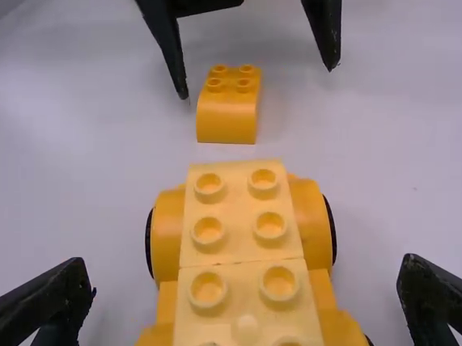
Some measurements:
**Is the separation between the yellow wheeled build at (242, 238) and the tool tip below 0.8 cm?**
No.

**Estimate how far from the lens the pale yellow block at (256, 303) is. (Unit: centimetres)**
7.1 cm.

